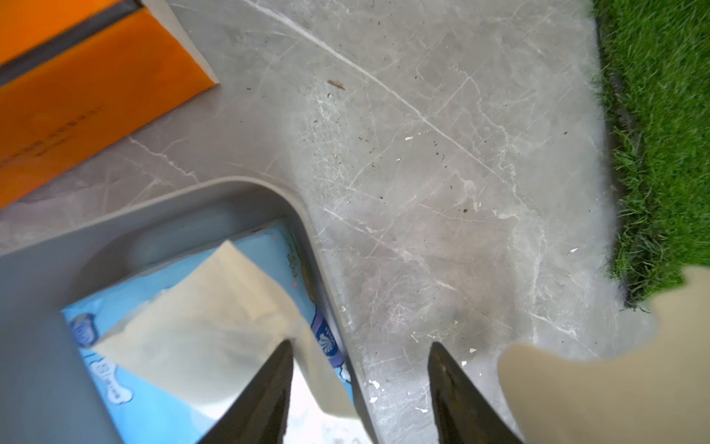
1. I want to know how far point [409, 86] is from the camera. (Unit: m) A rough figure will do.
0.18 m.
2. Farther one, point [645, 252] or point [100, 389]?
Point [645, 252].
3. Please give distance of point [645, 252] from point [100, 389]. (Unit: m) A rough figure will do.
0.40 m.
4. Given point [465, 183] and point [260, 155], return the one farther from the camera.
Point [465, 183].
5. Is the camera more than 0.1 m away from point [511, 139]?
Yes.
